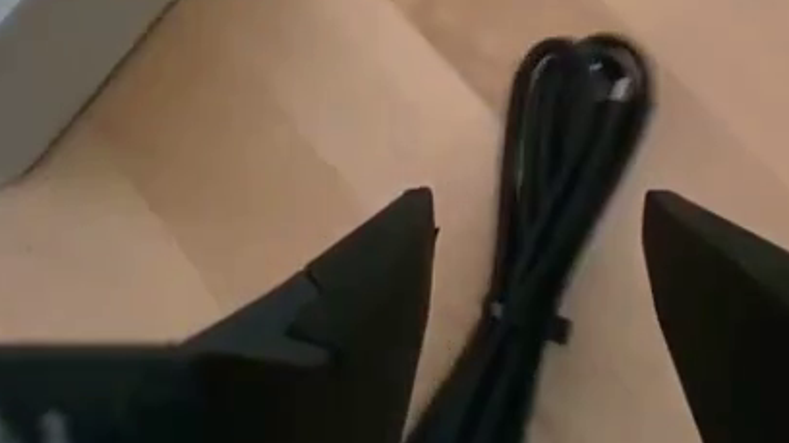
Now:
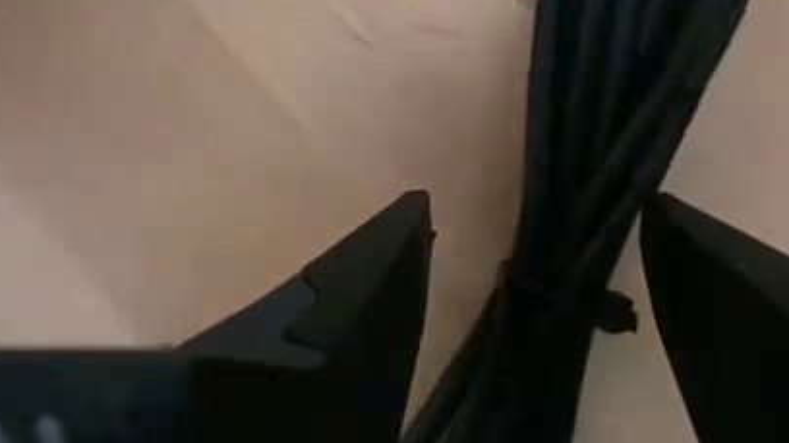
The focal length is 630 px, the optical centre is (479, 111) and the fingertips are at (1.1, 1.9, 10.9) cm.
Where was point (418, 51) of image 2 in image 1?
[441, 159]
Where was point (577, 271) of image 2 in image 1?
[526, 291]
